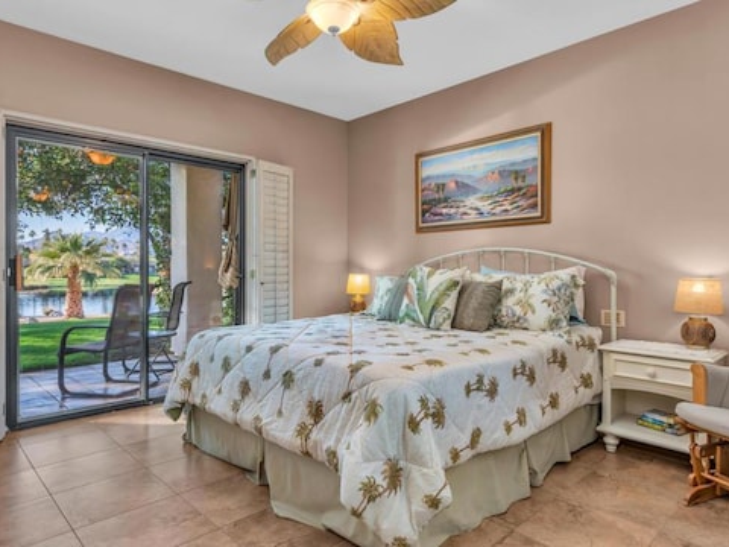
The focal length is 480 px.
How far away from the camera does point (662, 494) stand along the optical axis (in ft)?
7.86

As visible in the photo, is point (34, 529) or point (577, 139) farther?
point (577, 139)

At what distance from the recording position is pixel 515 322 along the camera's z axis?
307cm

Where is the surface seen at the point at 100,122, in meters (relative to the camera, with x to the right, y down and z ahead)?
(-1.92, -1.10, 3.45)

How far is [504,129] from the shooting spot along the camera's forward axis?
3829 millimetres

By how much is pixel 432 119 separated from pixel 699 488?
3296 millimetres

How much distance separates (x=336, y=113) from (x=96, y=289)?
2.78 m

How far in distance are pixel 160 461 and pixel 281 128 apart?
3.11 meters

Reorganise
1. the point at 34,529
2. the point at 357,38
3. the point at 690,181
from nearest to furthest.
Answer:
the point at 34,529 → the point at 357,38 → the point at 690,181

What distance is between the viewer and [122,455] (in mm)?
2808

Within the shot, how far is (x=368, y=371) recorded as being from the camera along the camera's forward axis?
77.0 inches

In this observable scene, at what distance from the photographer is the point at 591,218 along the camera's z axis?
11.1 ft

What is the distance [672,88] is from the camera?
303 cm

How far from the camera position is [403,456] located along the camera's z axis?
5.82ft

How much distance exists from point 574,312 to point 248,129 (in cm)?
310

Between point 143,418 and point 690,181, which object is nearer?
point 690,181

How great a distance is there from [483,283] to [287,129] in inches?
100

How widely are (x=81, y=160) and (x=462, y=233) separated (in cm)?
305

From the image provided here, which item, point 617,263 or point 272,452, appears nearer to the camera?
point 272,452

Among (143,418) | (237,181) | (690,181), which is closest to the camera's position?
(690,181)

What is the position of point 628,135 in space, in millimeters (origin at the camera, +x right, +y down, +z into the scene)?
(1721, -900, 3208)

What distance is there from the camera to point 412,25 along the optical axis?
312 centimetres

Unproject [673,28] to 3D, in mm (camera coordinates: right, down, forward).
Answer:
(1891, -1504, 3014)
